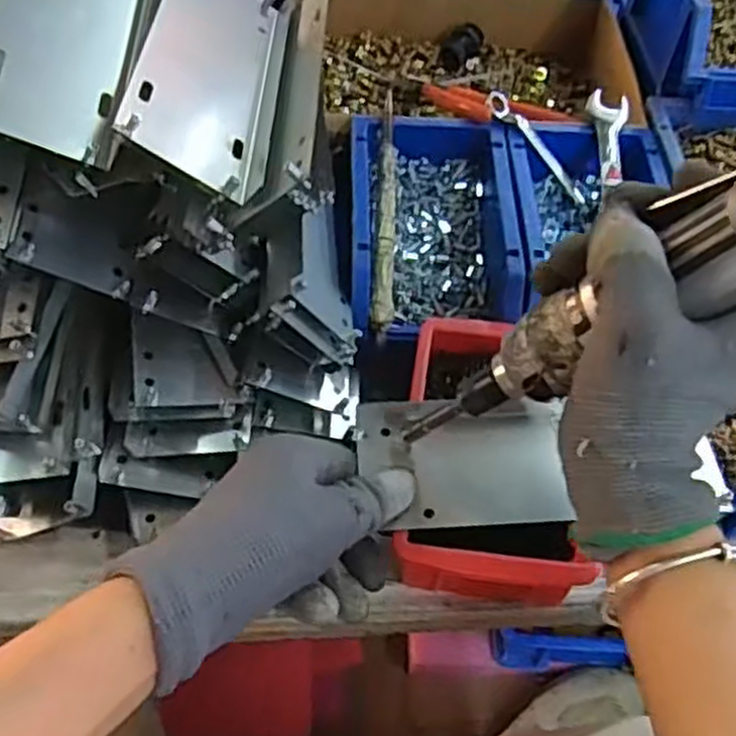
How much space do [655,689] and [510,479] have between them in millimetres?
137

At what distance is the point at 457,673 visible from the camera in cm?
73.5

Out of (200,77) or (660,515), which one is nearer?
(660,515)

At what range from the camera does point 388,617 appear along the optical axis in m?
0.402

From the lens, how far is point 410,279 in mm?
491

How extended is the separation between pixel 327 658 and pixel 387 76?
523 millimetres

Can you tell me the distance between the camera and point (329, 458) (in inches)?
14.49

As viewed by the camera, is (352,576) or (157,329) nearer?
(352,576)

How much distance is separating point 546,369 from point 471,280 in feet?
0.625

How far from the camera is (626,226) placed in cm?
28.4

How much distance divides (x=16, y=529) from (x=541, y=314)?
29.0 cm

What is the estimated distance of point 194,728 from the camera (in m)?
0.697

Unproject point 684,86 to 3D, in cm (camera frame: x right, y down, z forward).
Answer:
(21.3, -19.0, 52.1)

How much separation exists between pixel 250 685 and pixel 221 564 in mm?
486

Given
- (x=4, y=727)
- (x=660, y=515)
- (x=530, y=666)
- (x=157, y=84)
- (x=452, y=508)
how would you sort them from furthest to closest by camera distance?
1. (x=530, y=666)
2. (x=452, y=508)
3. (x=157, y=84)
4. (x=660, y=515)
5. (x=4, y=727)

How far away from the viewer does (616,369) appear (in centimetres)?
28.0

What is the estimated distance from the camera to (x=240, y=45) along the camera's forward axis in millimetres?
413

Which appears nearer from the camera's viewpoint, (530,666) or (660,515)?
(660,515)

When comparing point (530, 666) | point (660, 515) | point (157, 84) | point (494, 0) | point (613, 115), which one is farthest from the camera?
point (530, 666)

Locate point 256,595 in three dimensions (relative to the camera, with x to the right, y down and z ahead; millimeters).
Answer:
(-42, 86, 301)

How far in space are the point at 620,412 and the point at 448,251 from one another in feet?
0.835

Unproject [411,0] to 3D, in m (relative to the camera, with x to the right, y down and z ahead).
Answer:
(0.036, -0.298, 0.635)

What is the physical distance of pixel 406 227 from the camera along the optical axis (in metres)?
0.521
